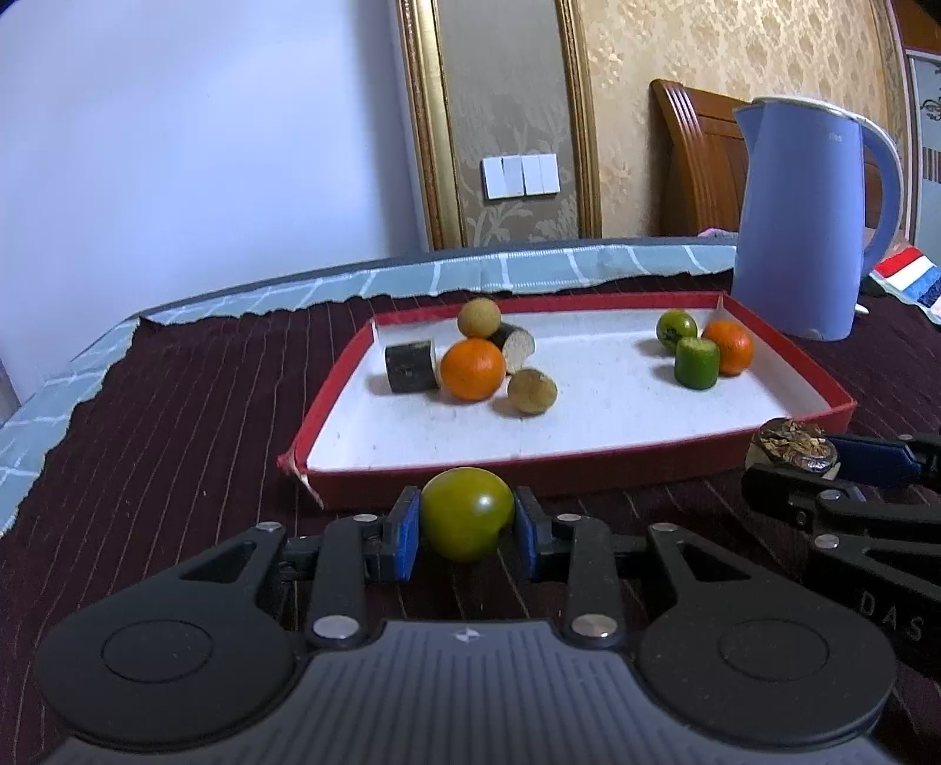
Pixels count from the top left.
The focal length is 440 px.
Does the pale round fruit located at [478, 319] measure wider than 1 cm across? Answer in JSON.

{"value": true}

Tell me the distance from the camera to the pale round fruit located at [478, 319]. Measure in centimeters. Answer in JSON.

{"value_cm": 29.9}

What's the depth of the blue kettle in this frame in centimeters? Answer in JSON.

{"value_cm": 30.8}

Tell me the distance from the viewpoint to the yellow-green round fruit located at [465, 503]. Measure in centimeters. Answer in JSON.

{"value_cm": 13.6}

